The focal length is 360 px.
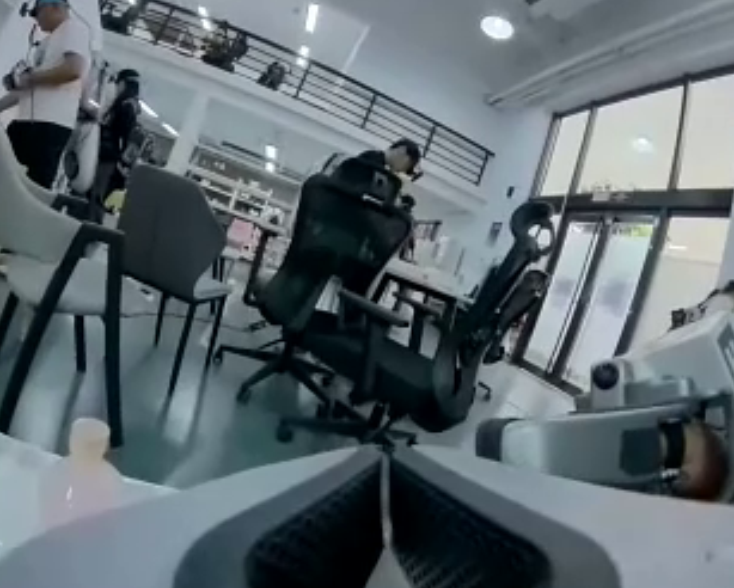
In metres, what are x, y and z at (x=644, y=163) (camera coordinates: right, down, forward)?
(3.723, -1.725, 3.906)

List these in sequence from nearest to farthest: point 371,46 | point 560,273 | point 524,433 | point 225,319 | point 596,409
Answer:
point 524,433 → point 596,409 → point 225,319 → point 560,273 → point 371,46

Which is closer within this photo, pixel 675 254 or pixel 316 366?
pixel 316 366

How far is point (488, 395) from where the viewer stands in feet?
9.651

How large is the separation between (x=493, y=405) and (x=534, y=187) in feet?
14.698

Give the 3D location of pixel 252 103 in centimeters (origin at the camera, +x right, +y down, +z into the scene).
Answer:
(-188.6, -305.5, 528.1)

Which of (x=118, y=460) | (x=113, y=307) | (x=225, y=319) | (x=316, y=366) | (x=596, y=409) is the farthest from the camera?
(x=225, y=319)

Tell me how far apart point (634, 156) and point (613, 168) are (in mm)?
367

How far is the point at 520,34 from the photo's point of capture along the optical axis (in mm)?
4955

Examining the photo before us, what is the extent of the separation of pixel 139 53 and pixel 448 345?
6566 millimetres

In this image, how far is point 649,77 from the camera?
3.738m

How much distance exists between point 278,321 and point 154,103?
21.154 ft

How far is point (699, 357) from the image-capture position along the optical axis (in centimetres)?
15.1

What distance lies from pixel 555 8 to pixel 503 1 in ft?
3.265

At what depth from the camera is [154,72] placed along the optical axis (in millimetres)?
4757

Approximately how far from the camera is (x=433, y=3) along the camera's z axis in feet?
16.089

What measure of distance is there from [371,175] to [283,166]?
5.747 m

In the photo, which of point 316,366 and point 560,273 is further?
point 560,273

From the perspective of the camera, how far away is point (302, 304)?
1514 mm

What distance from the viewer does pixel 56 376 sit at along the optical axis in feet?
3.552

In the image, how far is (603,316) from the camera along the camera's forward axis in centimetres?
413.0

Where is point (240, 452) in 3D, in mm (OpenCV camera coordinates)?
(-452, 568, 1207)
